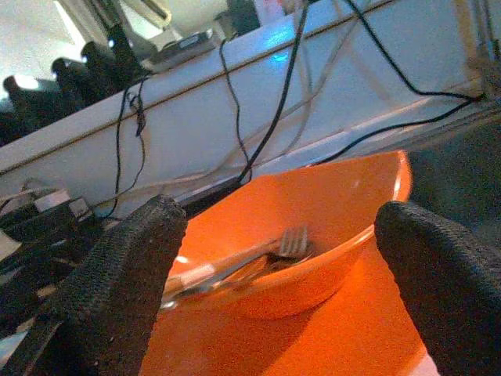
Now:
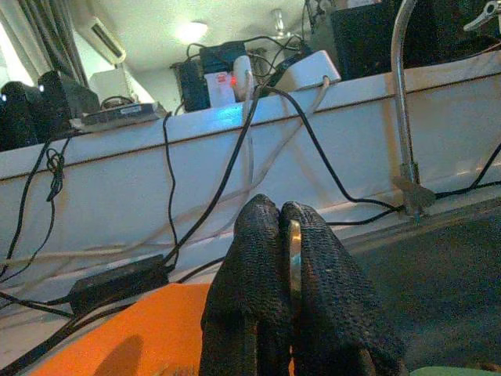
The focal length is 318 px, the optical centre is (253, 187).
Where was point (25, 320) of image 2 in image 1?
hidden
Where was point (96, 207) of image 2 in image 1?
[175, 141]
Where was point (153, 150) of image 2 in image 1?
[215, 81]
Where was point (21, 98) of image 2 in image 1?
[98, 55]
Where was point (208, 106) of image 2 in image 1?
[258, 26]
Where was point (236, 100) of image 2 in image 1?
[286, 13]
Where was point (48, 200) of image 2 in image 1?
[137, 135]
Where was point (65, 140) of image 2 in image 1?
[139, 84]
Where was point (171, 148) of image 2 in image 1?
[231, 75]
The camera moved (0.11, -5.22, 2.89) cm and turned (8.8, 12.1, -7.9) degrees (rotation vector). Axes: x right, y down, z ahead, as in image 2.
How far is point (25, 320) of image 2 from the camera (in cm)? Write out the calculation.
In image 1: hidden, so can't triangulate
Depth ~ 42.9 cm
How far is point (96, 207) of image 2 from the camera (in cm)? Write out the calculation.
In image 1: (175, 141)
Lens distortion: small
Corrected for the turn = (175, 141) rotated by (-8.8, -12.1, 7.9) degrees = (105, 173)
Parallax in y = 173 - 207 = -34 px
Pixels from centre = 173 - 187 = -14 px
Depth = (focal length * move down - pixels from centre * move ahead) / parallax = (318 * (-5.22) - (-14) * 2.89) / (-34) = (-1659.96 - (-40.46)) / (-34) = -1619.5 / (-34) = 47.6 cm
